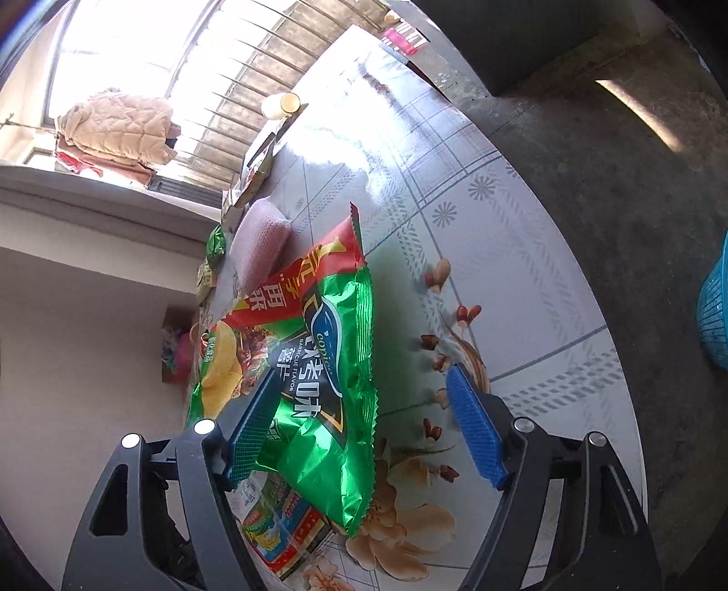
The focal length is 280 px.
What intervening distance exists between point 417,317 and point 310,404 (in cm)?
7.8

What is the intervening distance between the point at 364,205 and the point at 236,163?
2406 mm

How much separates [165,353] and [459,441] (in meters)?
1.627

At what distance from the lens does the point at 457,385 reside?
10.2 centimetres

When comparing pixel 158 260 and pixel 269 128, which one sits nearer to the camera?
pixel 269 128

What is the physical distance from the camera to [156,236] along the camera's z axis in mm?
1076

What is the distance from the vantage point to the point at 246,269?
271mm

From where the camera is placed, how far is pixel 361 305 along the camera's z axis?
132 mm

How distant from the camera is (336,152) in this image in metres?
0.254

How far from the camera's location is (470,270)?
0.436 ft

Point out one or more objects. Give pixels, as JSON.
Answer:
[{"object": "blue basket", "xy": [715, 313]}, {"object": "green chip bag", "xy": [328, 390]}]

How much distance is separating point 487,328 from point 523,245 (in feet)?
0.140

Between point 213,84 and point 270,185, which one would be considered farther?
point 213,84

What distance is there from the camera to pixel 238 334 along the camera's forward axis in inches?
9.05

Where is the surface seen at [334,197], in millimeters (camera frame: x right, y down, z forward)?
(-23, -92, 239)

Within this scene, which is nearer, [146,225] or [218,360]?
[218,360]

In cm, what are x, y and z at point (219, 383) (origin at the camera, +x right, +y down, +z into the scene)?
(-12.3, 7.2, 21.6)

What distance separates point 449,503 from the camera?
0.366 ft
